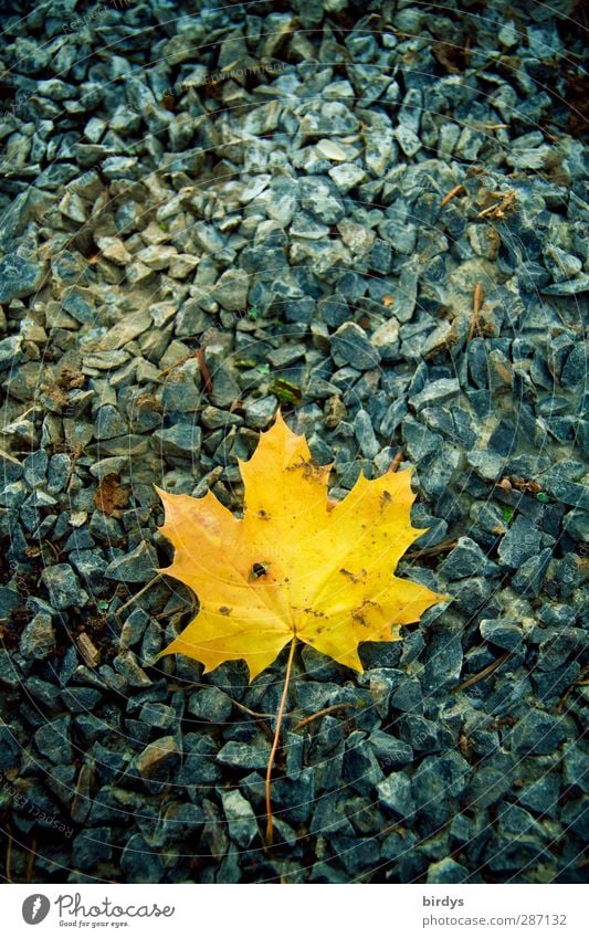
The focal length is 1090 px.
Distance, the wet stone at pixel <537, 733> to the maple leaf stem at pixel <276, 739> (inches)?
4.7in

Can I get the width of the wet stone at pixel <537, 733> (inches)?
0.8in

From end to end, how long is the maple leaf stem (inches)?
3.7in

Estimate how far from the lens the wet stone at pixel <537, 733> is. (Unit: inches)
19.6in

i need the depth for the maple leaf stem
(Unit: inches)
19.5in

